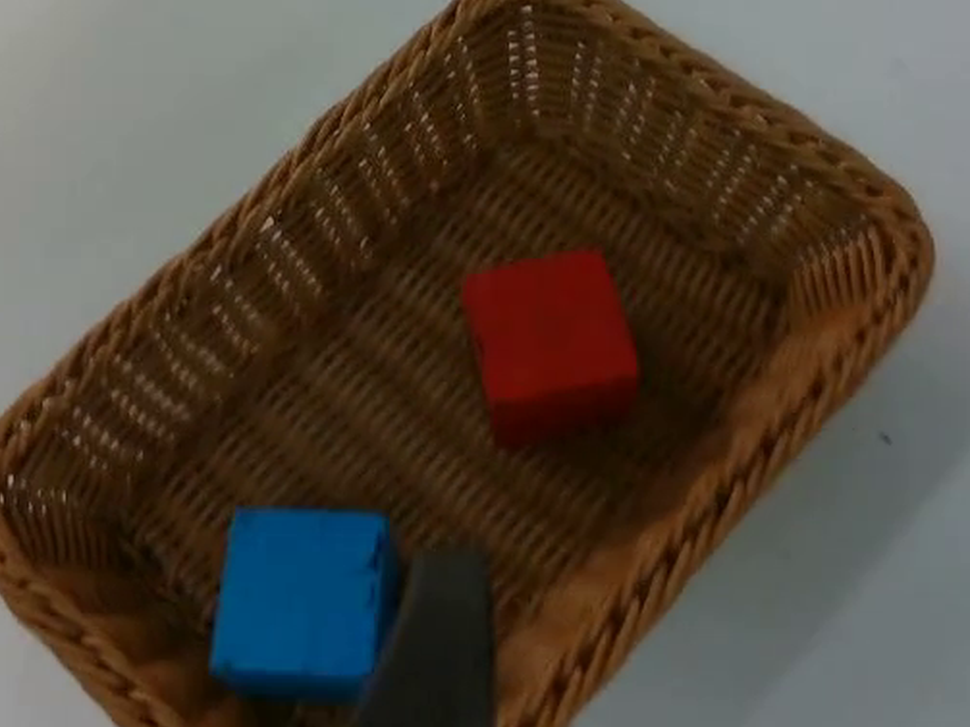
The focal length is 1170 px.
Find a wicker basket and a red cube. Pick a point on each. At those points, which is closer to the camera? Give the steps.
Wicker basket: pixel (288, 365), depth ~ 44.0 cm
Red cube: pixel (554, 342), depth ~ 37.8 cm
Compare the depths: 37.8 < 44.0
Closer to the camera: red cube
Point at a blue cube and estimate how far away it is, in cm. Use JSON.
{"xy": [309, 577], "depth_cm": 35.4}
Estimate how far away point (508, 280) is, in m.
0.390
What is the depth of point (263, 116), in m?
0.501
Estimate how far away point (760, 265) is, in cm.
43.4
